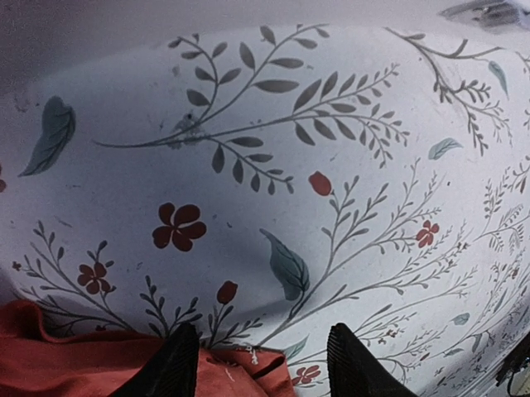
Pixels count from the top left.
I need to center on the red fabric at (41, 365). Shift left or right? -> From what I can see, left.
